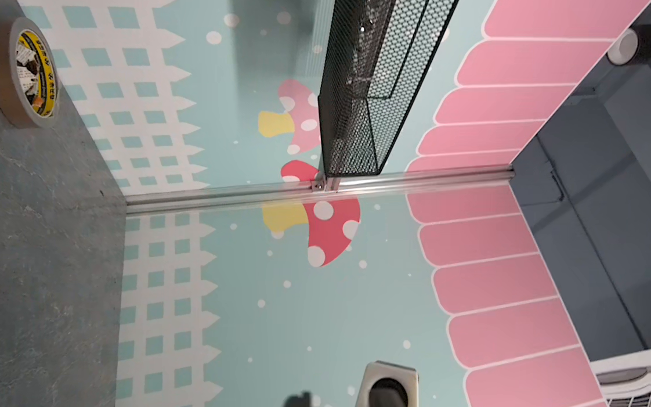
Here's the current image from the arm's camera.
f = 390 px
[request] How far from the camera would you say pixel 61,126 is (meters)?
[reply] 0.500 m.
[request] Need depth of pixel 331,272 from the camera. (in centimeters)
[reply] 86.7 cm.
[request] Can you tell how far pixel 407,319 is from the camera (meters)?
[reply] 0.842 m.
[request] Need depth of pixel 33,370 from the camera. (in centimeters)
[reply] 39.1 cm.
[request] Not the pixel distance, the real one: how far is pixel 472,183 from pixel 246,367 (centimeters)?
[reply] 70.3 cm.
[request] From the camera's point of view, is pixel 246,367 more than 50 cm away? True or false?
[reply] True.
